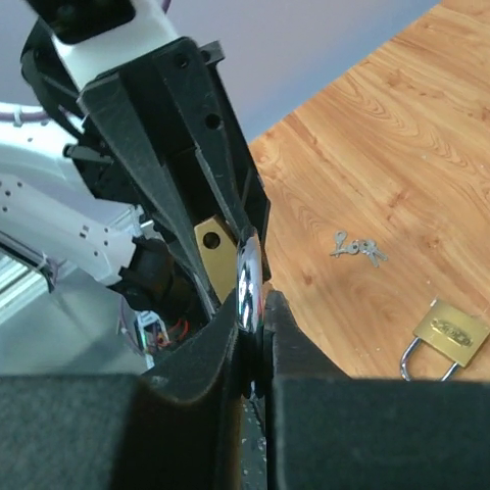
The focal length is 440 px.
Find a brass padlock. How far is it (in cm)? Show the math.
Location: (451, 331)
Edges: (413, 331), (465, 365)
Size in the image = √((465 - 413)² + (365 - 331)²) = 62 px
Real size ≈ 6.3 cm
Depth = focal length × real size / size in the image = 440 × 6.3 / 62 = 44.7 cm
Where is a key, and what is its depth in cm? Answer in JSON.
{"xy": [340, 237], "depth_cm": 63.0}
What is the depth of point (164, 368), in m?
0.08
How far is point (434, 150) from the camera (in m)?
0.64
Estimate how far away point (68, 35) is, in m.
0.21
